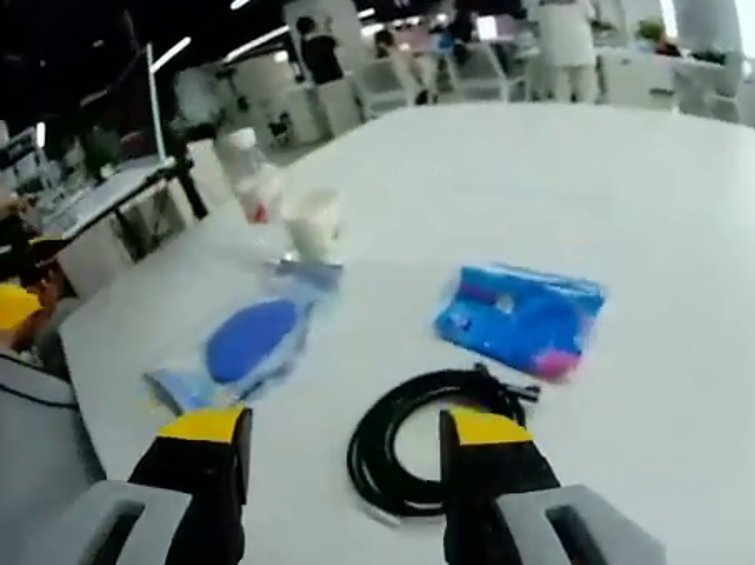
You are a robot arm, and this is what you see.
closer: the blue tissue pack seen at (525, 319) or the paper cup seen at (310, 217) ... blue tissue pack
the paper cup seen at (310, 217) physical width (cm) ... 6
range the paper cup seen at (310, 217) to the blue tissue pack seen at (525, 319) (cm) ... 23
